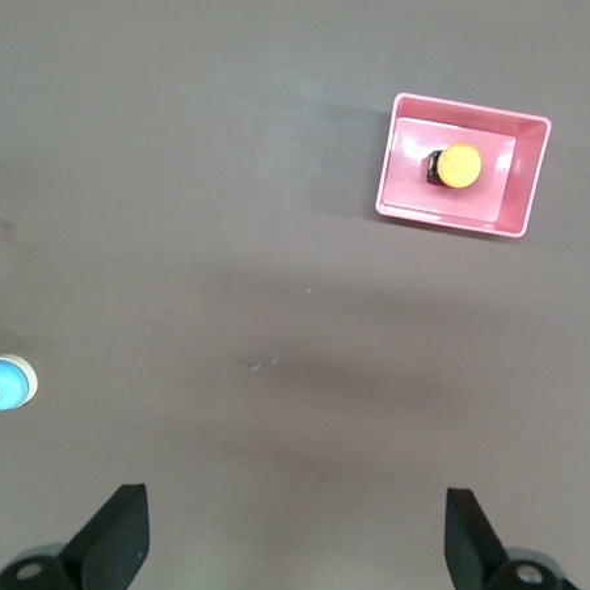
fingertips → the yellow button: 364 millimetres
